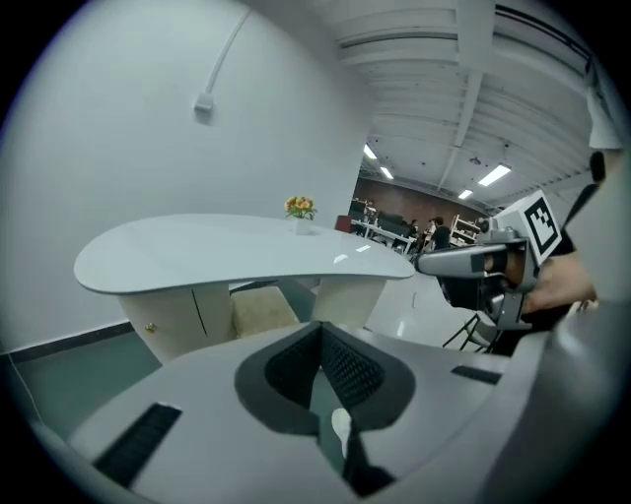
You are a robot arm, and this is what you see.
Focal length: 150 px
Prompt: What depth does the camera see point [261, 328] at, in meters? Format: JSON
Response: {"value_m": 0.540}

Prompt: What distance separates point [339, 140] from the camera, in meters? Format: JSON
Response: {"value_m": 1.325}

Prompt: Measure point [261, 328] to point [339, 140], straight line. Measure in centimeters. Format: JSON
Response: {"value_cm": 173.2}

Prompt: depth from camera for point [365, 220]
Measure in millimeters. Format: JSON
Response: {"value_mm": 3720}

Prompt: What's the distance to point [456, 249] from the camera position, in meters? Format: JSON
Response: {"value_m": 0.124}

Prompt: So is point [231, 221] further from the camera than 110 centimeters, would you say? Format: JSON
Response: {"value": false}

